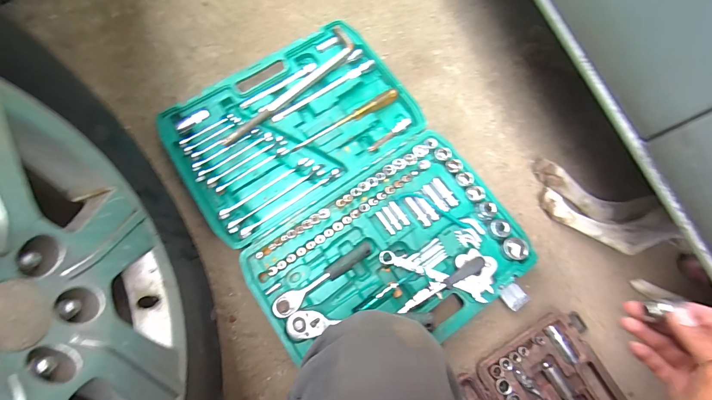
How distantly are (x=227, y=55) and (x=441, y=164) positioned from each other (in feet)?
1.766

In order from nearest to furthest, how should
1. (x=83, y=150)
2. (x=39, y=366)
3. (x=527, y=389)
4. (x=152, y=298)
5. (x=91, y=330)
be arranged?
1. (x=39, y=366)
2. (x=91, y=330)
3. (x=83, y=150)
4. (x=152, y=298)
5. (x=527, y=389)

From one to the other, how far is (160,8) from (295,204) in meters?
0.585

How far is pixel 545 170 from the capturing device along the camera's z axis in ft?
2.058

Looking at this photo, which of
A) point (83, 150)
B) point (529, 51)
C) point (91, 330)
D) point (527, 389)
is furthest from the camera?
point (529, 51)

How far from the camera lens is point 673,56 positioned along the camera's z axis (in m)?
0.314

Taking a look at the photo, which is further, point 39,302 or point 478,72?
point 478,72

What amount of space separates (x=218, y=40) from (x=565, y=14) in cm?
67.9

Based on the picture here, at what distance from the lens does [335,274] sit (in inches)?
21.47

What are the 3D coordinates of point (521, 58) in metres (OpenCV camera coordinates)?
(0.378, -0.323, 0.700)

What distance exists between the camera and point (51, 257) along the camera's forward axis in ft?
0.969

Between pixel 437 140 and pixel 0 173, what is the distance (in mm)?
586

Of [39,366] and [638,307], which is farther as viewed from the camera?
[638,307]

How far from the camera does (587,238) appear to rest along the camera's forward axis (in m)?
0.603

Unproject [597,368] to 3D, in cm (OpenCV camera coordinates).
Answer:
(41.9, 29.3, 53.3)

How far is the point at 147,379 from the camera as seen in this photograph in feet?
1.151

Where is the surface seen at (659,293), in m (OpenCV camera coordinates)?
(0.561, 0.172, 0.568)

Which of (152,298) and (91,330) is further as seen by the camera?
(152,298)

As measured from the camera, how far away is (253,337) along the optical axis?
0.550m

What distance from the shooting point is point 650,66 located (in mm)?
340

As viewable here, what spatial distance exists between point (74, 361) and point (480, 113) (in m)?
0.733

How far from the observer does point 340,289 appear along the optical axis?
0.545 m

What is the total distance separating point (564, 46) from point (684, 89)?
0.565ft
